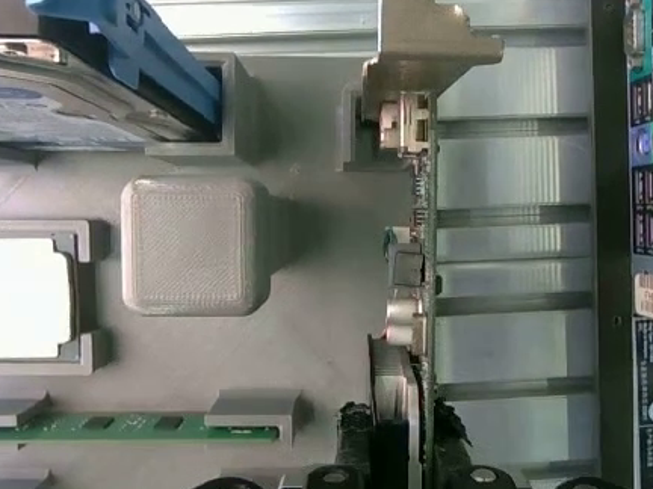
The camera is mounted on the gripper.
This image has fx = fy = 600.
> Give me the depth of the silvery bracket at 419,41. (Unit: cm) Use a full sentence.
The camera sees the silvery bracket at 419,41 at a depth of 11.8 cm.
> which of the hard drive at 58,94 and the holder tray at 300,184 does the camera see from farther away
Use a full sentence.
Of the hard drive at 58,94 and the holder tray at 300,184, the more distant from the viewpoint is the holder tray.
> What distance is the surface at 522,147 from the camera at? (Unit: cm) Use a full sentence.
The surface at 522,147 lies at roughly 26.2 cm from the camera.
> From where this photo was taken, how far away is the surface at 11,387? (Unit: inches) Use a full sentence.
Seen from the camera, the surface at 11,387 lies at a depth of 10.5 in.
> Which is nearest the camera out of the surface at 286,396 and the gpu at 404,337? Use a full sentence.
From the camera's viewpoint, the closer of the surface at 286,396 and the gpu at 404,337 is the gpu at 404,337.
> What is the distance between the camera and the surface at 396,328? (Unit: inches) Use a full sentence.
In camera coordinates, the surface at 396,328 has a depth of 6.0 in.
